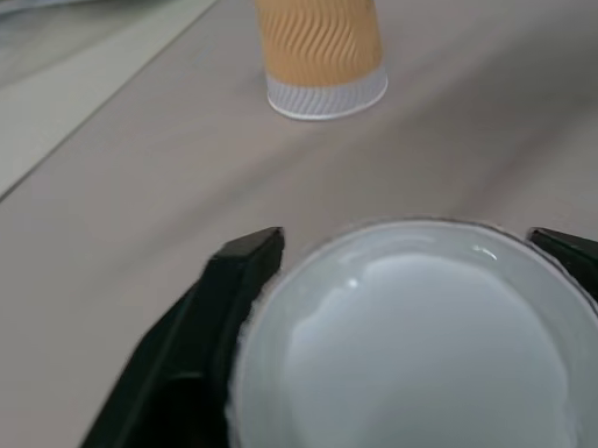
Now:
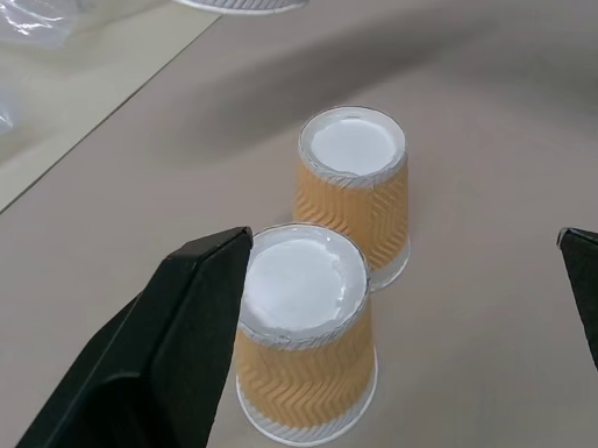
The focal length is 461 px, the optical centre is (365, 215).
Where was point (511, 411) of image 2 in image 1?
out of view
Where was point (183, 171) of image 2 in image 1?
[68, 321]
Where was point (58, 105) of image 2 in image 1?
out of view
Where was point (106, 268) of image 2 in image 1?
out of view
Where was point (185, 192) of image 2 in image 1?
[67, 371]
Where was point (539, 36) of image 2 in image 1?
out of view
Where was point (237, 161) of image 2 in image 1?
[174, 281]
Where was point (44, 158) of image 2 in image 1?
out of view
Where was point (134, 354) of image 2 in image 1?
on the gripper
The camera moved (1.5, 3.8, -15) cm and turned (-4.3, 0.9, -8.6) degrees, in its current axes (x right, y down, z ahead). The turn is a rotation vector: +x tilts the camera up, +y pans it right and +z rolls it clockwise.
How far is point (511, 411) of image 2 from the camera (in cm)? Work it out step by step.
Same point in image 1: out of view, so can't triangulate
Depth by eye ≈ 21.2 cm
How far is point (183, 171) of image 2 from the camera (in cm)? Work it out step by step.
Same point in image 1: (68, 321)
Lens distortion: small
Corrected for the turn = (68, 321) rotated by (4.3, -0.9, 8.6) degrees = (51, 240)
Parallax in x = 51 - 183 = -132 px
Pixels from centre = 51 - 365 = -314 px
Depth = (focal length · move right - pixels from centre · move ahead) / parallax = (461 · 1.5 - (-314) · (-15)) / (-132) = (691.5 - 4710) / (-132) = -4018.5 / (-132) = 30.4 cm
